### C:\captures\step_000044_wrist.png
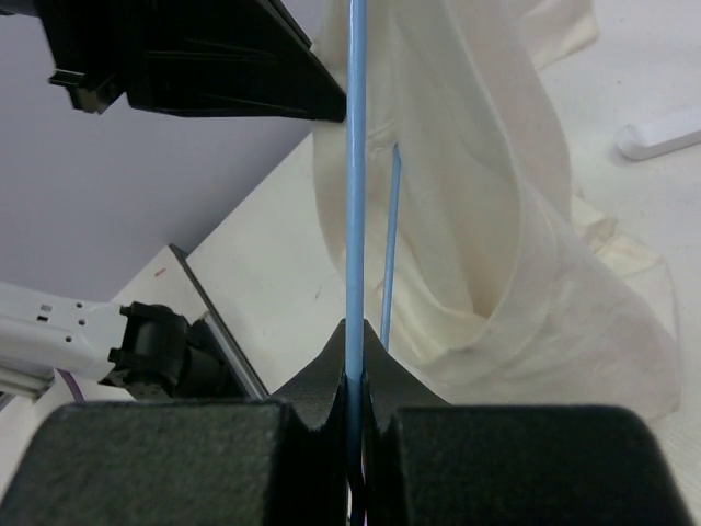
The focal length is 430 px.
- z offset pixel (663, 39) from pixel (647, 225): 3.7 inches
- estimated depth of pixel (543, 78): 21.4 inches
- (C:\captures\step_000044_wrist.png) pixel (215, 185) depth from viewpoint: 28.1 inches
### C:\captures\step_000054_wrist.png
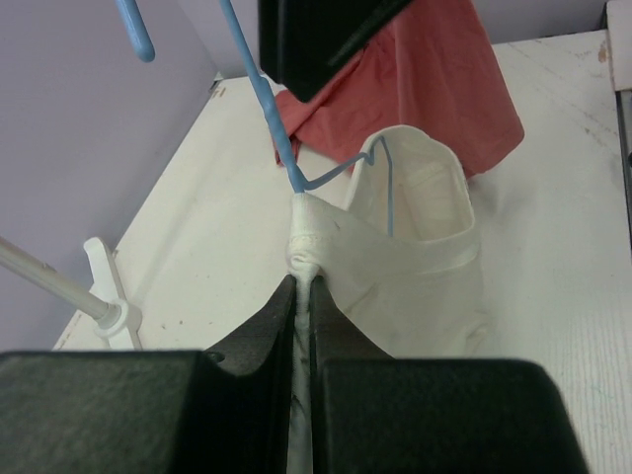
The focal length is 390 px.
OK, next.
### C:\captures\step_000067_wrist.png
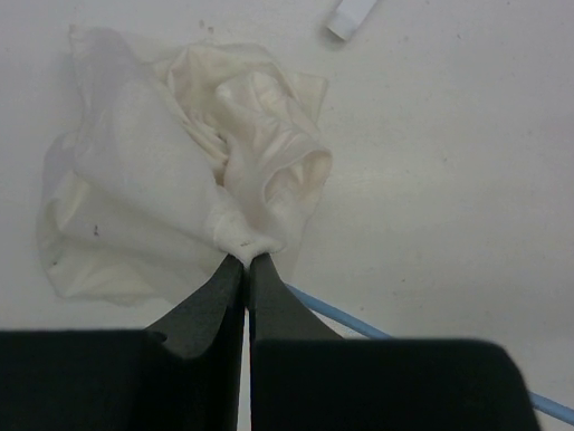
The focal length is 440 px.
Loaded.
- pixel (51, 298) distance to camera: 15.8 inches
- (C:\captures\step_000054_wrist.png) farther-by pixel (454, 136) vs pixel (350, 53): 10.0 inches
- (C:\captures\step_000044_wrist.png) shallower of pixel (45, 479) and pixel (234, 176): pixel (45, 479)
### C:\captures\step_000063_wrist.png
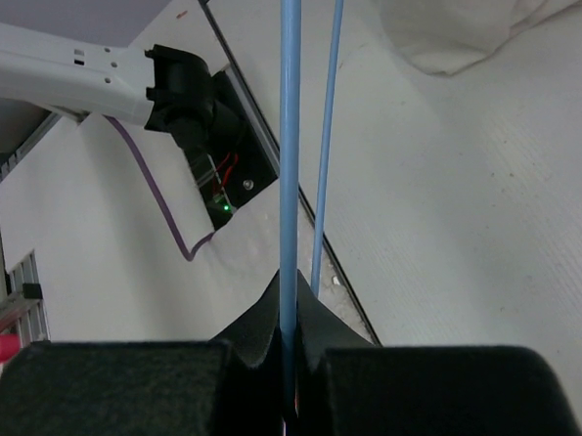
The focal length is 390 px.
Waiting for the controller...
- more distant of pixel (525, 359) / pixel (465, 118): pixel (465, 118)
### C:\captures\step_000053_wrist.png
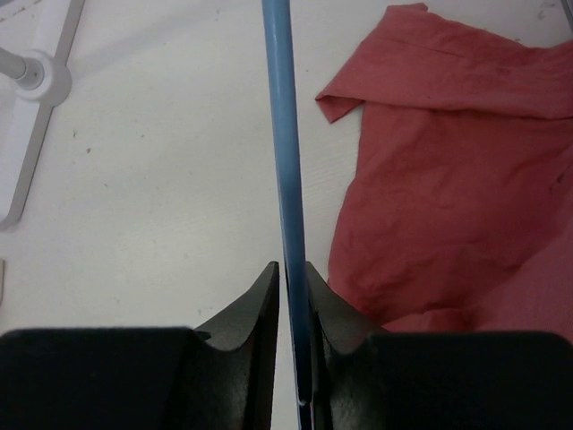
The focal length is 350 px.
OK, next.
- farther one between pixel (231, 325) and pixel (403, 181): pixel (403, 181)
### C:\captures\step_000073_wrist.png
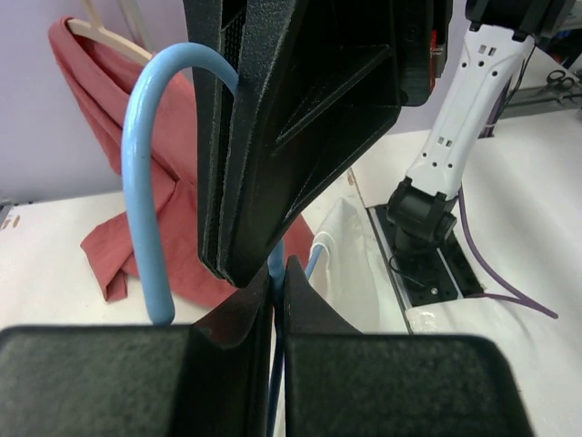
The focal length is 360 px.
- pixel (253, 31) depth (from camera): 3.0 inches
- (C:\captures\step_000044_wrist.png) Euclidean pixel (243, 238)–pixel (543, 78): 18.5 inches
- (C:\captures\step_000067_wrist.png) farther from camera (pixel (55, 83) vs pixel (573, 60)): pixel (573, 60)
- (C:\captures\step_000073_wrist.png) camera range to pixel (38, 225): 26.7 inches
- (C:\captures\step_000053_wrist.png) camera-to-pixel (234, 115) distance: 15.5 inches
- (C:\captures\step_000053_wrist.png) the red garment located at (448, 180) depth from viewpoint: 13.6 inches
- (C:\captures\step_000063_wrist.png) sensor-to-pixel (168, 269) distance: 21.2 inches
